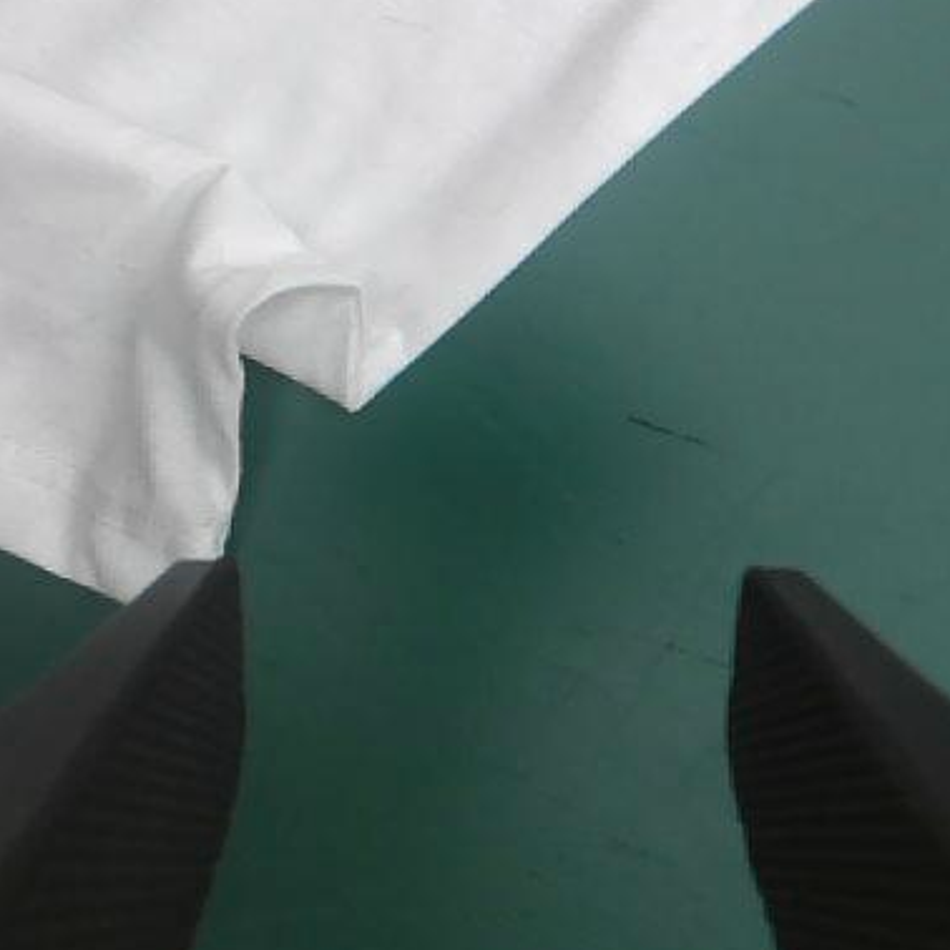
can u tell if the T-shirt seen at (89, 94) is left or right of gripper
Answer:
left
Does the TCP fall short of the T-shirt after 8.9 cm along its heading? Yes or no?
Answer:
Yes
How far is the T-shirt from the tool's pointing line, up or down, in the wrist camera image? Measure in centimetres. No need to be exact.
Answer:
3 up
